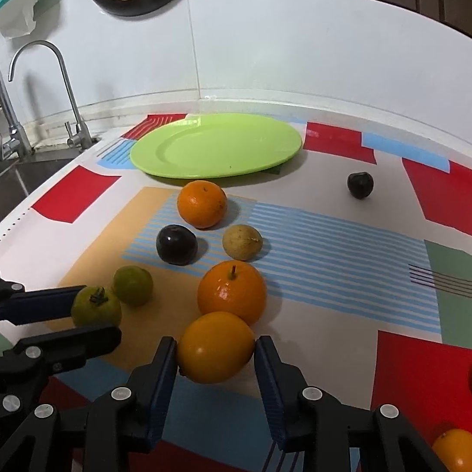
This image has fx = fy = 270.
Quick check: width of the dark fruit near <177, 244>, in inches?
About 1.2 in.
How wide is the orange near <217, 344>, for grasping purposes, in inches?
About 1.2 in.
Which has the larger distance to the camera, the small yellow fruit near <241, 240> or the orange near <217, 344>?
The small yellow fruit.
I'd like the distance from the camera to the dark fruit near <177, 244>. Measure in inches.
About 7.3 in.
Not the pixel distance, the real one: how far is the small yellow fruit near <241, 240> from the orange near <217, 344>, in inches?
About 3.6 in.
